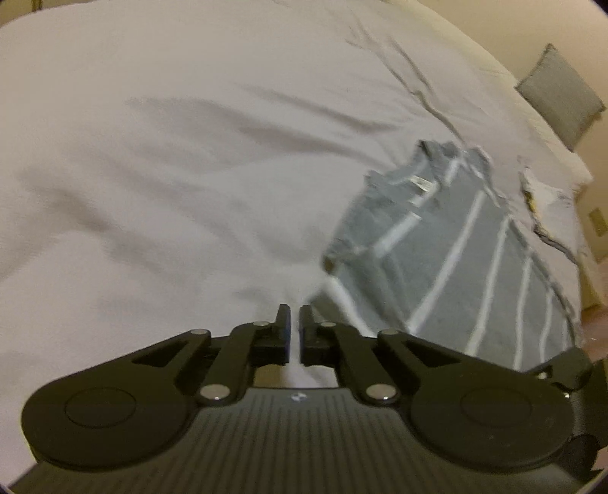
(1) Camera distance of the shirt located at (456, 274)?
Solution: 31.5 cm.
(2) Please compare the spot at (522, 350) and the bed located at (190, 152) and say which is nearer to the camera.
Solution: The bed located at (190, 152).
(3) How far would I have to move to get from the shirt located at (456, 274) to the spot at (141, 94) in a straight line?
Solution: 42.9 cm.
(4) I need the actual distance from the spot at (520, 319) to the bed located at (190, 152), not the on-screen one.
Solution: 48.0 cm.
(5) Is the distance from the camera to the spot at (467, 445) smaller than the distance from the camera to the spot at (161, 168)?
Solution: Yep.
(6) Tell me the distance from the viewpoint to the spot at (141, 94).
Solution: 24.3 cm.
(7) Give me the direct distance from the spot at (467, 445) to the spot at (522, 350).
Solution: 39.0 cm.
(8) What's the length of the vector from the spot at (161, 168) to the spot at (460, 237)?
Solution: 37.3 cm.
